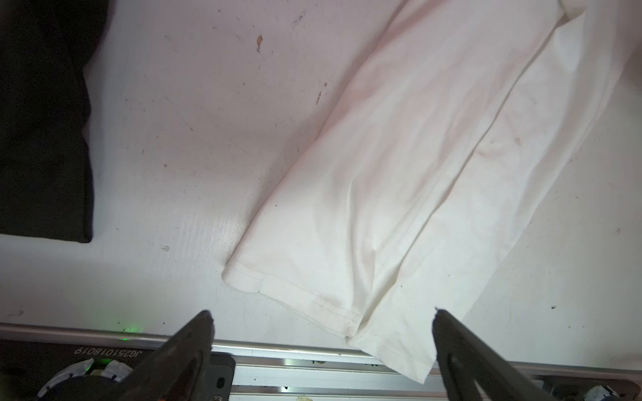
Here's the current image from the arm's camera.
<question>What is the direct line distance between the spot at (567, 20) and the spot at (86, 255)? (in inches) Reply in plain English.</question>
<answer>Just about 18.2 inches.</answer>
<question>Estimate the real-world distance between the spot at (385, 251) and the spot at (552, 212). (in inches) Reply in plain English.</question>
<answer>About 8.2 inches, straight-line.</answer>
<question>Now find how far the off-white t-shirt at (399, 173) is from the spot at (414, 207). (in inches) Reply in plain English.</question>
<answer>The distance is about 1.4 inches.</answer>
<question>Tell me how far it is between the spot at (61, 247) and the spot at (184, 205). (in inches) Reply in plain English.</question>
<answer>Roughly 3.5 inches in a straight line.</answer>
<question>Camera-to-off-white t-shirt at (399, 173) range? (in inches) Reply in plain English.</question>
<answer>8.2 inches.</answer>
<question>Depth order question: does the spot at (184, 205) come after the spot at (552, 212) going away from the camera? Write 1 for yes and 0 for no.</question>
<answer>0</answer>
